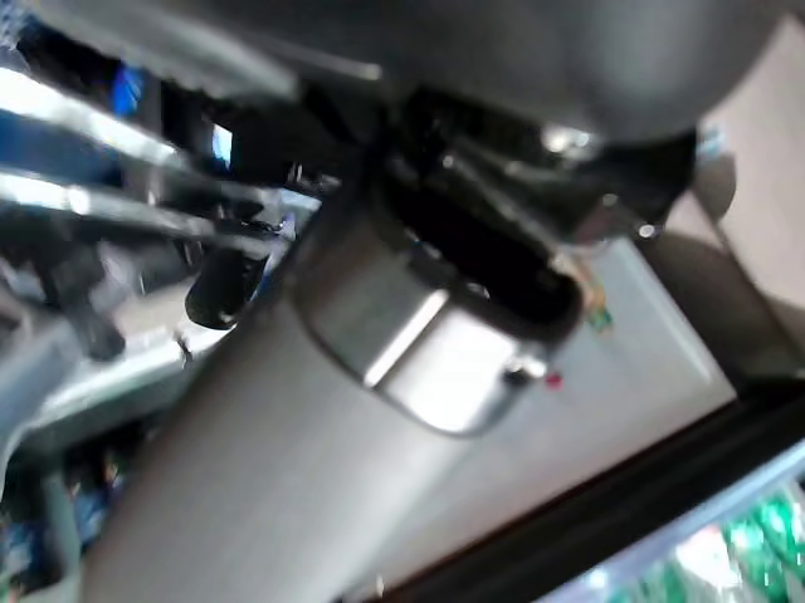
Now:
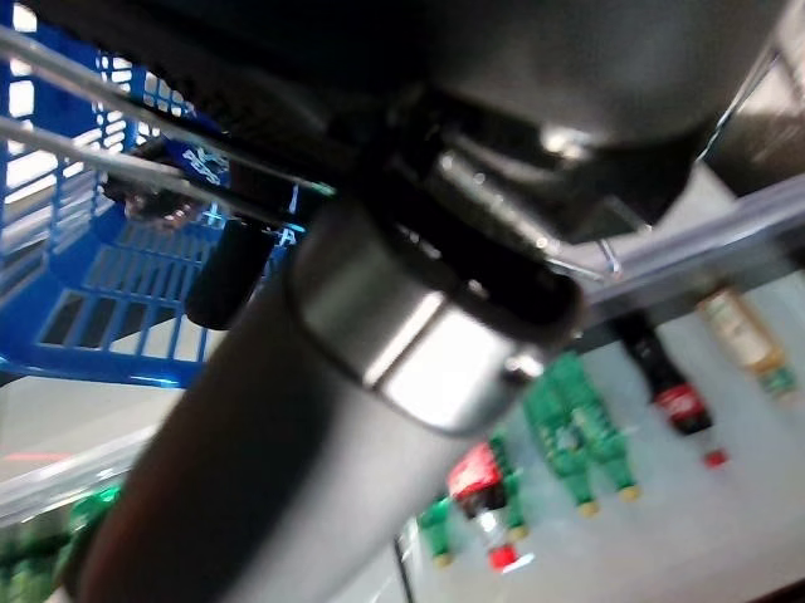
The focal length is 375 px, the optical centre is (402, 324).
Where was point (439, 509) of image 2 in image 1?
hidden
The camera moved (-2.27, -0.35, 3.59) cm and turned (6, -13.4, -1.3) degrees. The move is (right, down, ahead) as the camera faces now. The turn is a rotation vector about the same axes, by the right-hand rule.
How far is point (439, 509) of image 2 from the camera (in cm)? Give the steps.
Match in image 1: hidden, so can't triangulate
Depth ~ 57.0 cm
